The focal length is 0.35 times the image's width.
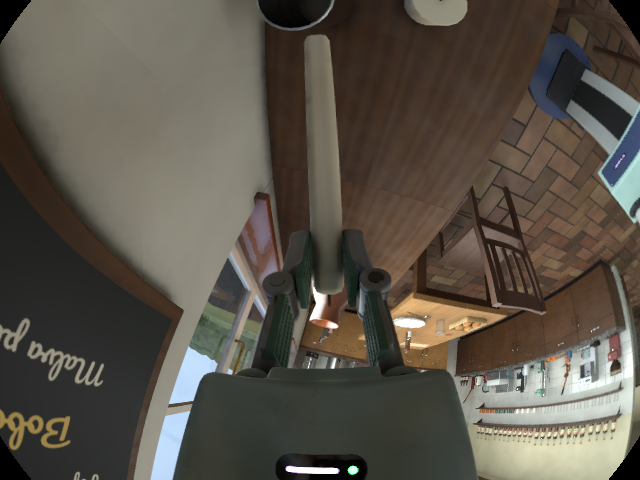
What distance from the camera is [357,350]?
131.28 inches

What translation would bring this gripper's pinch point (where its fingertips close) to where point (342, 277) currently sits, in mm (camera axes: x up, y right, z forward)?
(-12, 10, 5)

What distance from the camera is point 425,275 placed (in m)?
1.321

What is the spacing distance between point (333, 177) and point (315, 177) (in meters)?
0.011

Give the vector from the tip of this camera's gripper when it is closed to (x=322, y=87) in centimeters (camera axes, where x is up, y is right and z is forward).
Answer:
(11.5, -0.3, -0.7)

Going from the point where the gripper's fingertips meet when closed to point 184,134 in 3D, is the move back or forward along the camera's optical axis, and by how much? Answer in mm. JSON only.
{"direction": "forward", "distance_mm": 74}

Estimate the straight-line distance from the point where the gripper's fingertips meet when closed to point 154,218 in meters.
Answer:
0.202

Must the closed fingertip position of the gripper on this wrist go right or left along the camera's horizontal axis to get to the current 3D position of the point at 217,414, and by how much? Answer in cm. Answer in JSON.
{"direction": "left", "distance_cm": 3.0}

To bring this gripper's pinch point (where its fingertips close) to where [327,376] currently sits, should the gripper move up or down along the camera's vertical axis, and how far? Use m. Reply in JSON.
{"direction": "down", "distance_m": 0.026}

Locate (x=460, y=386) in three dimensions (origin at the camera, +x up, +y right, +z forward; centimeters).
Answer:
(-309.2, 296.5, 341.8)

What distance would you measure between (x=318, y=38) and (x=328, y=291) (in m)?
0.188

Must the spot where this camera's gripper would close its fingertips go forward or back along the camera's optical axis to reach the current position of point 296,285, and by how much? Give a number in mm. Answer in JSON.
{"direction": "back", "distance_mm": 19}

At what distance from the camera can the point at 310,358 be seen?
3.503m

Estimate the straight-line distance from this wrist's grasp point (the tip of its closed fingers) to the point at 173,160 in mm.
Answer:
211

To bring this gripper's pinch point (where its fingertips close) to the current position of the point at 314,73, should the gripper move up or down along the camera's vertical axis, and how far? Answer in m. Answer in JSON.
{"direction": "up", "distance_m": 0.128}

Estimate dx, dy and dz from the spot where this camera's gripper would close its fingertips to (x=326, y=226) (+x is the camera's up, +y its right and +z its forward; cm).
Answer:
(2.0, -0.1, 0.0)

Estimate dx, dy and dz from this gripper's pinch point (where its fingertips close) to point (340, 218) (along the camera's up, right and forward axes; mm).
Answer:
(25, 8, 2)

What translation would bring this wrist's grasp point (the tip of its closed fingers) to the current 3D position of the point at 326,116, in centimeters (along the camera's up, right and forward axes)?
(9.1, 0.0, -0.5)

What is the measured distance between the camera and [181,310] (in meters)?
0.249

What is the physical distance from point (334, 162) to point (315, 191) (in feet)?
0.071
